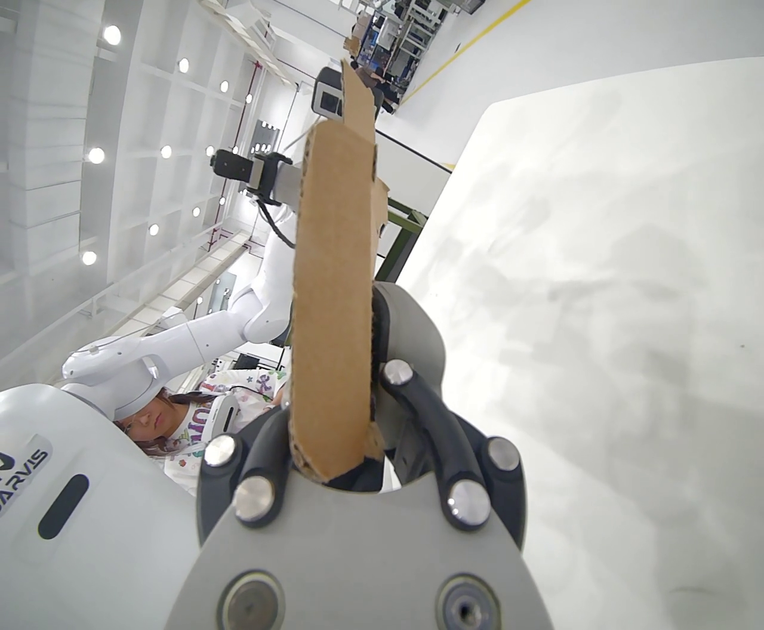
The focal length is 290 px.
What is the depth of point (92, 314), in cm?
423.0
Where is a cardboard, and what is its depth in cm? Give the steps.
Location: (332, 432)
Opposite edges: (294, 271), (373, 272)
Apparent size = sqrt((373 - 294)^2 + (272 - 271)^2) = 79 px
True size ≈ 2.1 cm
Distance = focal length * true size / apparent size = 290 * 2.1 / 79 = 7.7 cm
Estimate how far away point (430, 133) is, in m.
2.660
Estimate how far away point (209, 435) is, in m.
0.817
